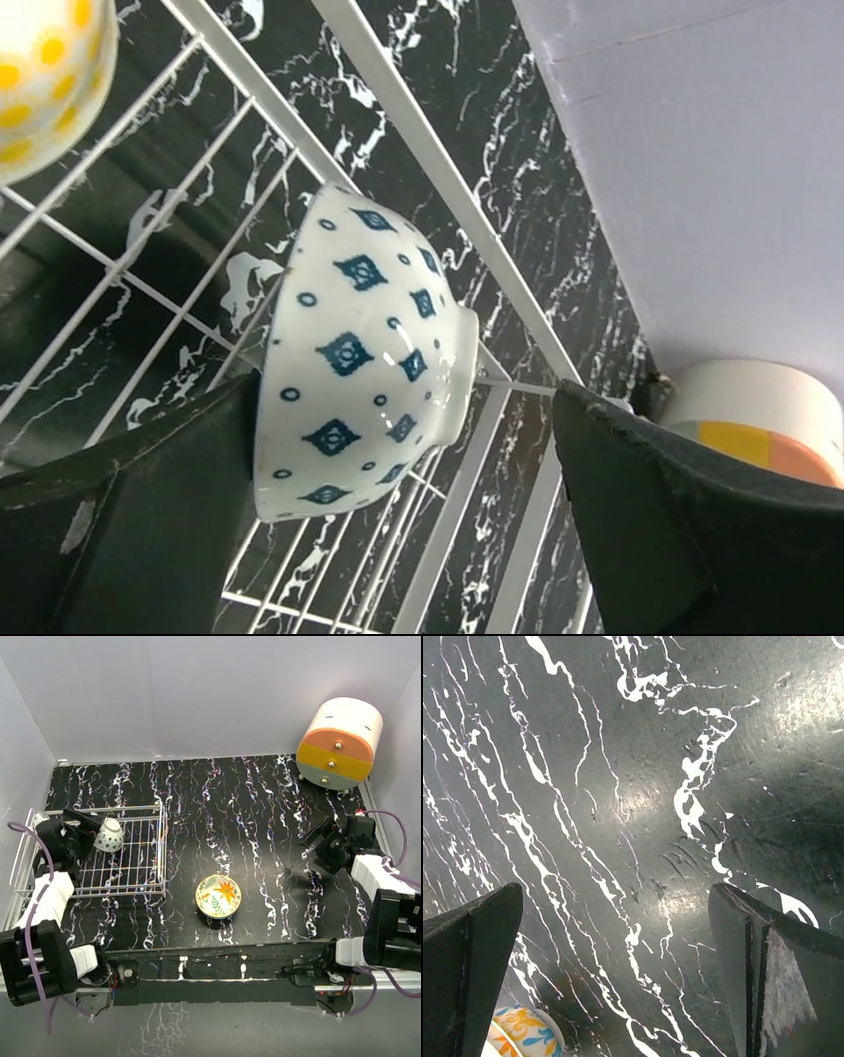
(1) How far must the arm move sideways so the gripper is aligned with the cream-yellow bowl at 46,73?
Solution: left by 0.084m
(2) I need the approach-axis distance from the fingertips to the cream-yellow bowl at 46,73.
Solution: 0.038m
